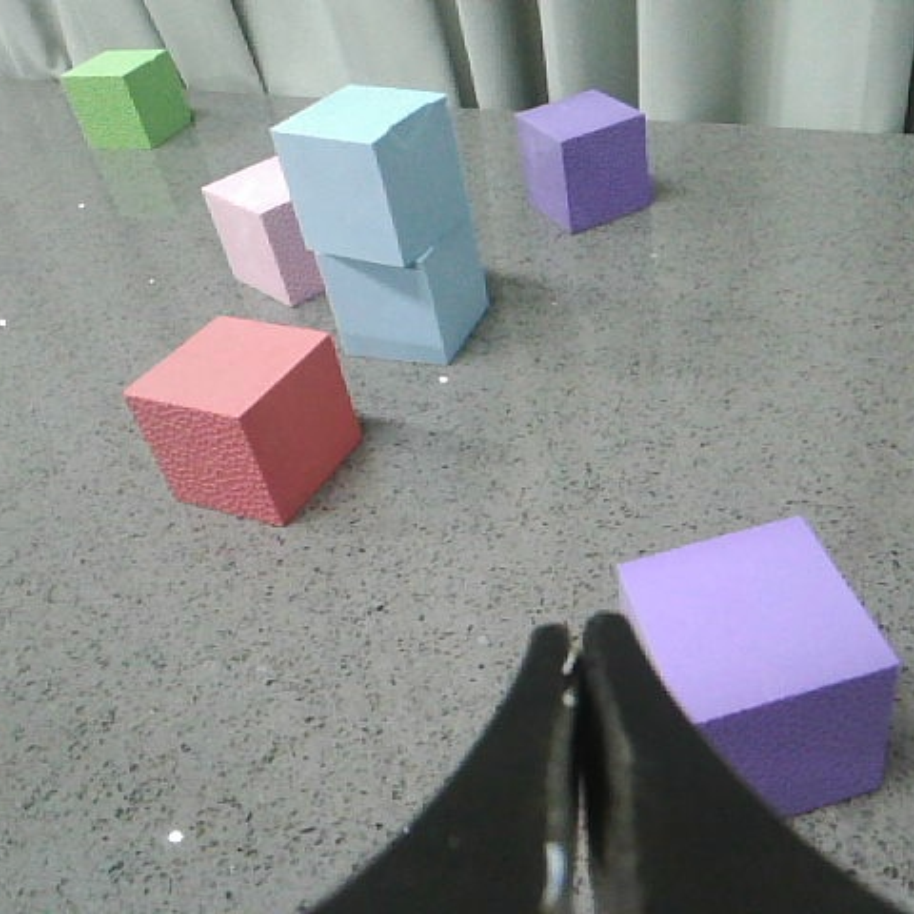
Question: What would you say the width of the red cube at (246, 414) is? In cm, please.
Answer: 9.3 cm

